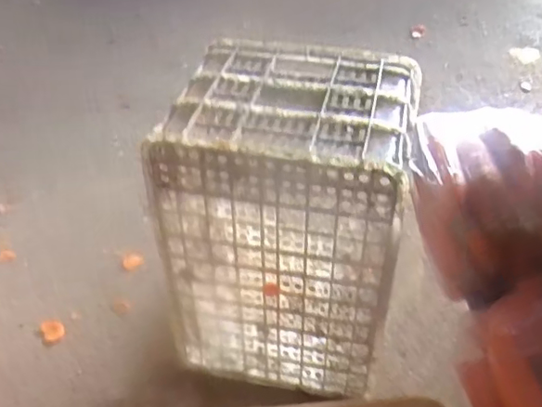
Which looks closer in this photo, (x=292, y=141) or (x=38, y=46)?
(x=292, y=141)

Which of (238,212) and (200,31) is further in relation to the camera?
(200,31)

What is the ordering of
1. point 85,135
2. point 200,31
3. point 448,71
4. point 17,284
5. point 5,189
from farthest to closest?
point 200,31 > point 448,71 > point 85,135 > point 5,189 > point 17,284

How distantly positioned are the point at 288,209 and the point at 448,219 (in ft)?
0.69

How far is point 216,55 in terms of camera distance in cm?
87.4

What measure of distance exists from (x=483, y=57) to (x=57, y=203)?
4.199ft

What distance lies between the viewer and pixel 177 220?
0.79 m

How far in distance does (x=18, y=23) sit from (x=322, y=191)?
1733 mm

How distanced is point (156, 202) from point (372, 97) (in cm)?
31.8

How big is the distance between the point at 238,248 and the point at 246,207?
0.252 ft

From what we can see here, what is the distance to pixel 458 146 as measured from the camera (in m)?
0.79

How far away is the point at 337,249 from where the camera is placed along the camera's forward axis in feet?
2.50

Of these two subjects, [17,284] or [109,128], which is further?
[109,128]

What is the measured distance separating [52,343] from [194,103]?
559 millimetres

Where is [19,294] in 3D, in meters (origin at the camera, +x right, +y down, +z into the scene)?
(-0.482, 0.173, 1.140)

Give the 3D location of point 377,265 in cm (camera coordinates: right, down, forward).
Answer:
(13.8, 8.0, 75.7)

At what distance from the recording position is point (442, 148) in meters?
0.79

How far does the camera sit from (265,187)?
0.73 m

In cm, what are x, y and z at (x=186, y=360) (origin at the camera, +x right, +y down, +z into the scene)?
(-14.2, 26.3, 99.0)

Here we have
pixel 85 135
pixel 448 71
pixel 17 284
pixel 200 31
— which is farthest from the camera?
pixel 200 31

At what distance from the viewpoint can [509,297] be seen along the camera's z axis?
797 millimetres

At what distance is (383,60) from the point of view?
0.83 meters

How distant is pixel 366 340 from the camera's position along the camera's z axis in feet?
2.83
